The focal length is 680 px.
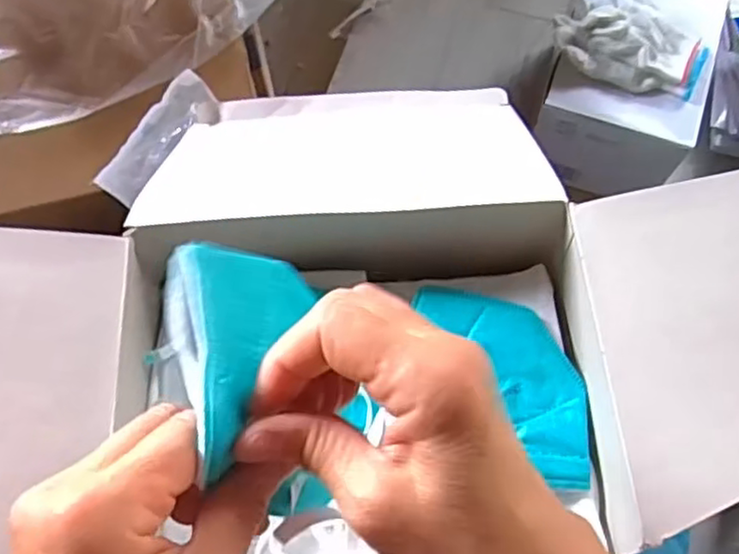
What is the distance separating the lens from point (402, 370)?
222 mm

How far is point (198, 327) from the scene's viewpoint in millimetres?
243

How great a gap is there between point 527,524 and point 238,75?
498 millimetres

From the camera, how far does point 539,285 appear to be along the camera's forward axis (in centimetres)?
42.9

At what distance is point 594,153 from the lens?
828 mm

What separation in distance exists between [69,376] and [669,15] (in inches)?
30.81

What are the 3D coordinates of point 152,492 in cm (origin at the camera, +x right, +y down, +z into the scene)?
(-6.8, 6.8, 22.2)

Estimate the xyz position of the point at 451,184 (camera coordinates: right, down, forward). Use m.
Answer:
(0.051, -0.057, 0.422)

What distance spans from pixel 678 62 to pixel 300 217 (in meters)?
0.61

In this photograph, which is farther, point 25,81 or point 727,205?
point 25,81

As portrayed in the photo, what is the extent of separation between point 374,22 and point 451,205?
0.72 metres

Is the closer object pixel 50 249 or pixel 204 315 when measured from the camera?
pixel 204 315

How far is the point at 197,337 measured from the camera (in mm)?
243

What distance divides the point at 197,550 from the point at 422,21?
0.95 meters

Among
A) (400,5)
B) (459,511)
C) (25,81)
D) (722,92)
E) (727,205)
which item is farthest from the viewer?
(400,5)

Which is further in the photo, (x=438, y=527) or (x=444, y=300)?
(x=444, y=300)

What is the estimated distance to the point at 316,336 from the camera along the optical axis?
0.23 m

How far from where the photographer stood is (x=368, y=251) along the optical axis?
0.43 meters

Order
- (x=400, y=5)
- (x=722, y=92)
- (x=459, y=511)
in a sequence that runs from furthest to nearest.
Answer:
(x=400, y=5) → (x=722, y=92) → (x=459, y=511)

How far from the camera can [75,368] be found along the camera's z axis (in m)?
0.36

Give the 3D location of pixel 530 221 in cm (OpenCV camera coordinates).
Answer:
(9.8, -3.3, 40.8)

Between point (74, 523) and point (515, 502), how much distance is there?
0.14 metres

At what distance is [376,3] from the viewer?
104.2 centimetres
